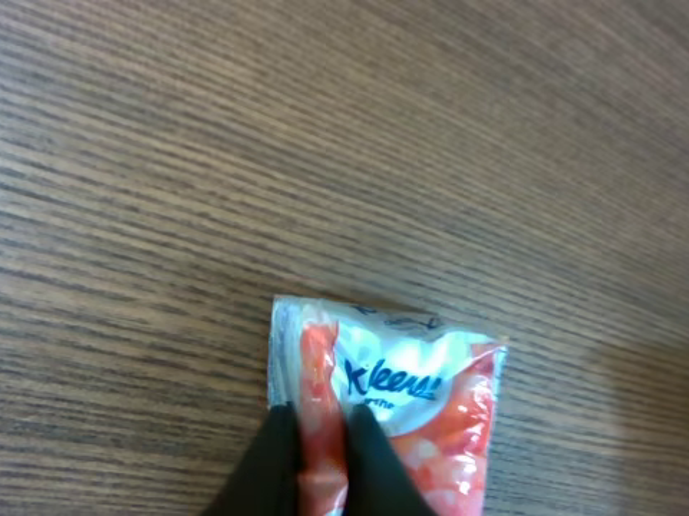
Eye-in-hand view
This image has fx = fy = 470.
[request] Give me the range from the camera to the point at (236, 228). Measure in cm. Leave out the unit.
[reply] 10.7
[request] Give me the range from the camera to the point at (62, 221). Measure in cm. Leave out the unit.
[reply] 9.2
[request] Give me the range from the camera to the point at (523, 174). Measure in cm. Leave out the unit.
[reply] 14.6
